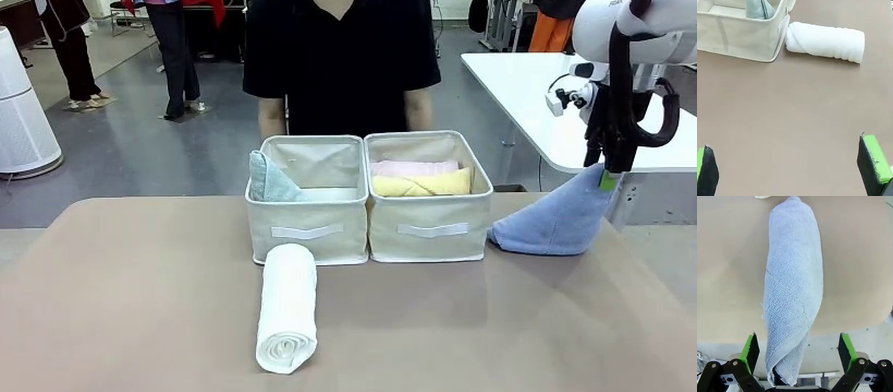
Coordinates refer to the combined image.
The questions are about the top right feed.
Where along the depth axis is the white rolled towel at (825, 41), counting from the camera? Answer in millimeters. roughly 666mm
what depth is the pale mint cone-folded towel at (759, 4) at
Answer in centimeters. roughly 57.6cm
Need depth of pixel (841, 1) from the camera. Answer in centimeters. roughly 88.5cm
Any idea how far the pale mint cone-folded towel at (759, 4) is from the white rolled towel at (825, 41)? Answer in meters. roughly 0.197m
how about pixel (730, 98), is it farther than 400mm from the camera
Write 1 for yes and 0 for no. 1
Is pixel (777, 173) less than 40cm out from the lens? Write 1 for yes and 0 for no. 0
